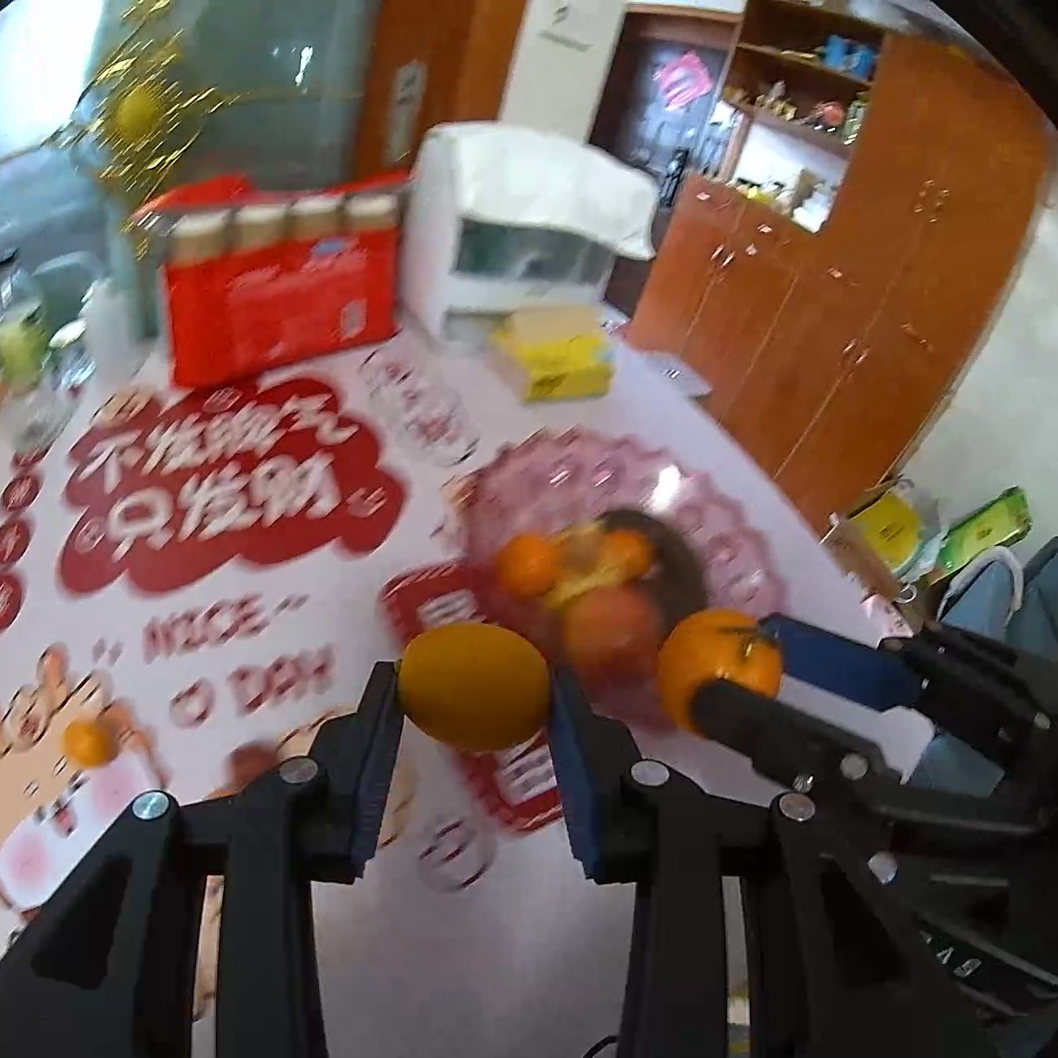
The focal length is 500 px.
(1) What gripper opening do I need for the small orange @ (x=530, y=560) (millimeters)?
Solution: ~41 mm
(2) How far away from the viewer does the small orange @ (x=530, y=560) sit (millimeters)?
Solution: ~316 mm
